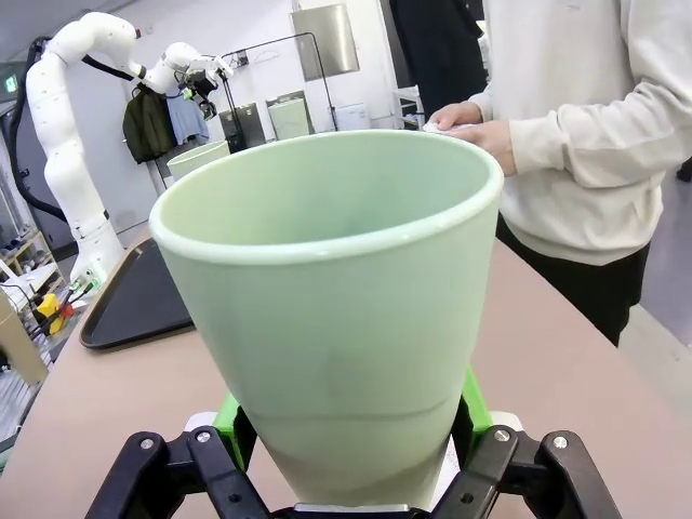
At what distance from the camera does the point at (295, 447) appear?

about 3.8 inches

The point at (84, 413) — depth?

about 12.5 inches

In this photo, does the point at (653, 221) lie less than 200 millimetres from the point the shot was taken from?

no

